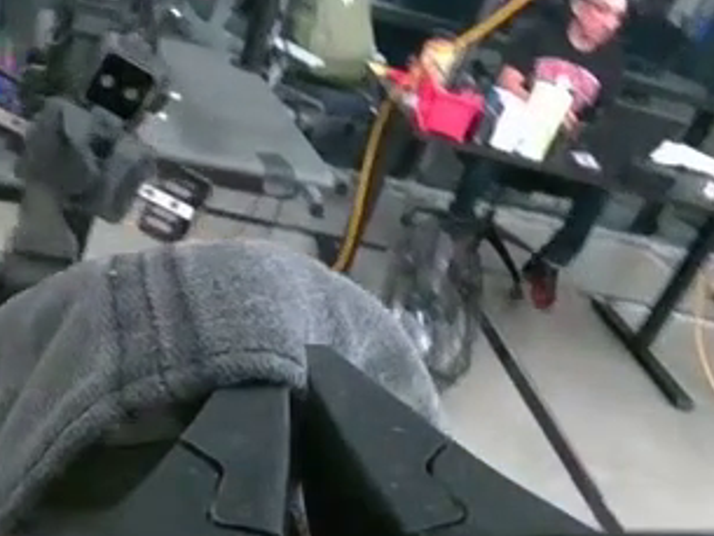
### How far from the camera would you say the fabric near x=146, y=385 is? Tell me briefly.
Depth: 9.4cm.

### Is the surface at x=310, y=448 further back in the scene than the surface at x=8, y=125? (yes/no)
no

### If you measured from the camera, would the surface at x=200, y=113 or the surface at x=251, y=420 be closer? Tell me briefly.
Looks like the surface at x=251, y=420.

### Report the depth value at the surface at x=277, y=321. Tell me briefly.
Somewhere near 10.2cm.

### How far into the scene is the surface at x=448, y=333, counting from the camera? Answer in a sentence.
It's about 256.9cm away.

